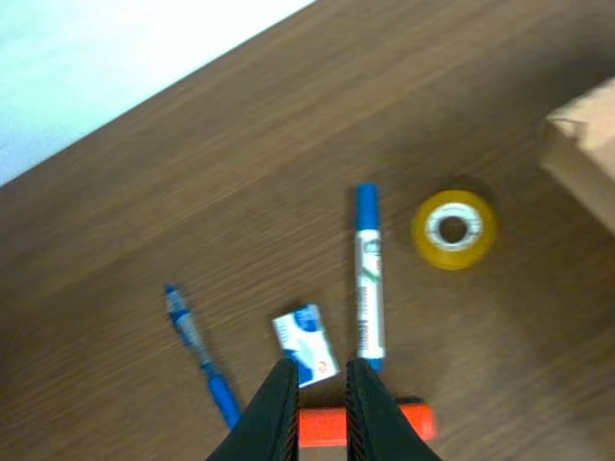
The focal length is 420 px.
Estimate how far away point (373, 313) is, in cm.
29.5
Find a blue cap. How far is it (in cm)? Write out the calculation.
Pixel: (368, 190)
Edges: (367, 183), (367, 228)
Size in the image = 228 − 183 = 45 px
True size ≈ 3.6 cm
Depth = focal length × true size / size in the image = 420 × 3.6 / 45 = 33.6 cm
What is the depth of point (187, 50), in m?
0.403
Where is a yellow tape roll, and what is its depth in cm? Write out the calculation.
Pixel: (456, 206)
Edges: (424, 258), (482, 200)
Size in the image = √((482 − 424)² + (258 − 200)²) = 82 px
True size ≈ 5.9 cm
Depth = focal length × true size / size in the image = 420 × 5.9 / 82 = 30.2 cm
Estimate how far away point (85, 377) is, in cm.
35.2
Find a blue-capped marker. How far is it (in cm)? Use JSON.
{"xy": [177, 309], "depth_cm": 34.2}
